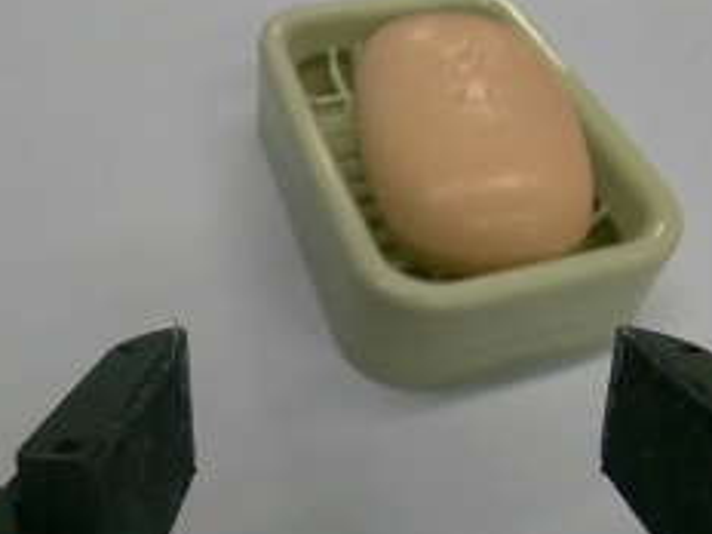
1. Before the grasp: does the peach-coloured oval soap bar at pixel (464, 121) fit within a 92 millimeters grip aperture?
Yes.
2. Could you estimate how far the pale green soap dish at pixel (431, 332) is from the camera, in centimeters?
Looks like 14.9 centimeters.
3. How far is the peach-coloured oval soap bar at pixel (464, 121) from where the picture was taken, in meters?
Its depth is about 0.158 meters.
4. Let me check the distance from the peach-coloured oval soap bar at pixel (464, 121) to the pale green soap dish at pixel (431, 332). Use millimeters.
Best guess: 52 millimeters.
